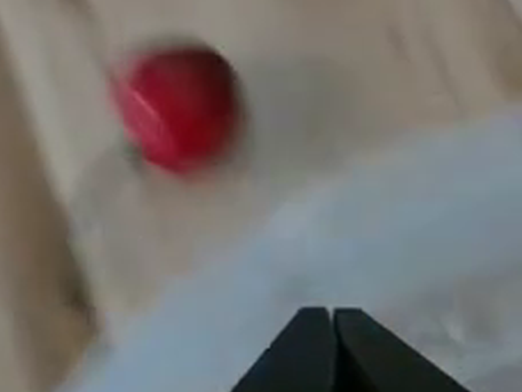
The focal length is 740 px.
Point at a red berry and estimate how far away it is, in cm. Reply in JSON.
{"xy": [175, 88], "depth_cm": 13.2}
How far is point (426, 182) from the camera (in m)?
0.141
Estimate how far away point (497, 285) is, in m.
0.139
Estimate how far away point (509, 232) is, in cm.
14.0
